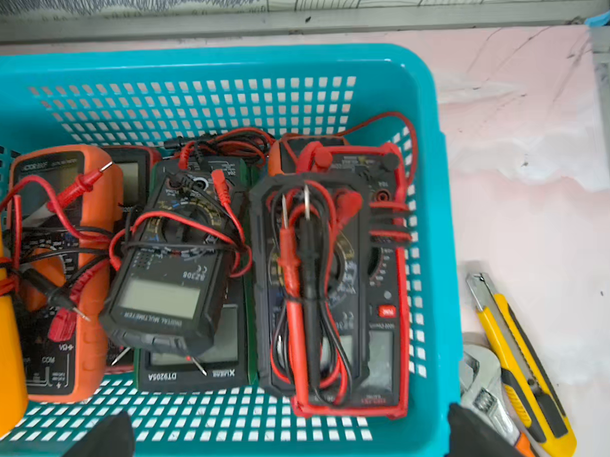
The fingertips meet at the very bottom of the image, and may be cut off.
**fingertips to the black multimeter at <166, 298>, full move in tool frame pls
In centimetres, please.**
left by 7.1 cm / down by 3.0 cm / forward by 10.0 cm

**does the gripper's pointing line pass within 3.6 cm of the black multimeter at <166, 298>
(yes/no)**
no

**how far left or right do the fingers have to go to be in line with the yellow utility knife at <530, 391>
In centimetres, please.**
right by 20.9 cm

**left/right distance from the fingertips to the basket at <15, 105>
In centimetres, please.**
left by 21.2 cm

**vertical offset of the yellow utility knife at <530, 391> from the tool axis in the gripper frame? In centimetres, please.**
down by 14.9 cm

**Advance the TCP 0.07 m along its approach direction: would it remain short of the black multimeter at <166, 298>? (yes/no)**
yes

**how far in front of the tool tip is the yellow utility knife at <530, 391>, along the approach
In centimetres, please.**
14.3 cm

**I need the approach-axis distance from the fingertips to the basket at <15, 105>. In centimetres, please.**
21.5 cm

